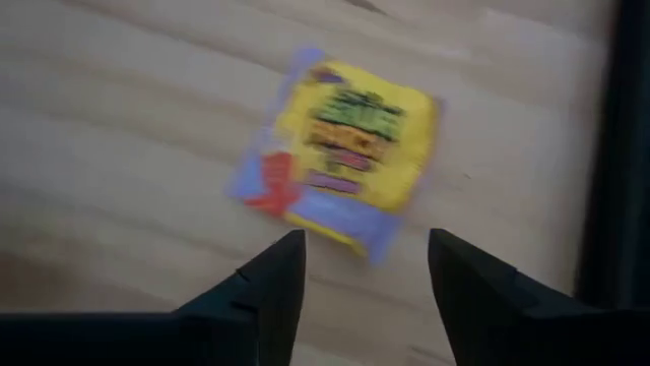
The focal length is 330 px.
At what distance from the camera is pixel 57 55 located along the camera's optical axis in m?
0.16

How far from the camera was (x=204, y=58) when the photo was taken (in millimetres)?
164

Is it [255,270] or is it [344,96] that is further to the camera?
[344,96]

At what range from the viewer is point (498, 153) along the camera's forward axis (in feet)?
0.53

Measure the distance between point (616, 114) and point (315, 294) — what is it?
6.64 inches

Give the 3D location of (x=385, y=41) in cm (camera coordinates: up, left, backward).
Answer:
(7.4, -3.0, -17.0)

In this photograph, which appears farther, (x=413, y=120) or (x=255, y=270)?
(x=413, y=120)

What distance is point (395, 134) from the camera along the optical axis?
14.5cm

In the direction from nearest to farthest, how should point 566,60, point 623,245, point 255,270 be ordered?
point 255,270 < point 623,245 < point 566,60

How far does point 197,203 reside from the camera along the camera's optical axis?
0.15 meters

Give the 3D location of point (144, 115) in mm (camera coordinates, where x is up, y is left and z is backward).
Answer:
(33, 87, -157)

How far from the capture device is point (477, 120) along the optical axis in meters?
0.16

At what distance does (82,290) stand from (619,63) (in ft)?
0.91

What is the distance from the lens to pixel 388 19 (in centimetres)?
17.2

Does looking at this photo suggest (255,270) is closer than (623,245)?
Yes

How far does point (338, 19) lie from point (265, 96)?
0.185 ft

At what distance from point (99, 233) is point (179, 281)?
0.04 metres

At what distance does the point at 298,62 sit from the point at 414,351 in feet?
0.47

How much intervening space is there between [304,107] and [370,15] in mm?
64

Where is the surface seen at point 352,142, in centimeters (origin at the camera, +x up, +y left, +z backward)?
(1.9, -1.1, -14.7)

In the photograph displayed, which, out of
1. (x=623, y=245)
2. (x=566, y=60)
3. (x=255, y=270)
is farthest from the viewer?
(x=566, y=60)

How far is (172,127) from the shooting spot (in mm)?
156

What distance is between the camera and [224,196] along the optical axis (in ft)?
0.49
